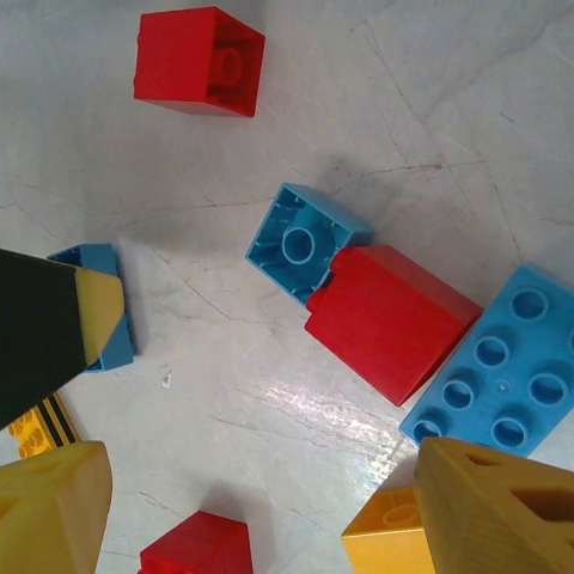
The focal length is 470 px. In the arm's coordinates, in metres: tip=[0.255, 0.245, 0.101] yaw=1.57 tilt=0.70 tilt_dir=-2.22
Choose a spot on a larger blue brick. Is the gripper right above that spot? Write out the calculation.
Larger blue brick: pixel (542, 343)
Going straight down, the gripper lands at: (370, 393)
Error right in the picture ≈ 0.044 m
Error up in the picture ≈ 0.017 m
Picture right, in the arm's axes = (cos(yaw), sin(yaw)) = (cos(1.57), sin(1.57)) = (0.001, 1.000)
Picture up, in the arm's axes = (-sin(yaw), cos(yaw)) = (-1.000, 0.001)
Move = error right × picture right + error up × picture up = 0.044 × (0.001, 1.000) + 0.017 × (-1.000, 0.001) = (-0.017, 0.044) m
New position = tip + move = (0.255, 0.245) + (-0.017, 0.044) = (0.238, 0.289) m
Distance to move = √((-0.017)² + 0.044²) = 0.047 m
Lined up (within 0.02 m)? 0.047 ≥ 0.02, so no
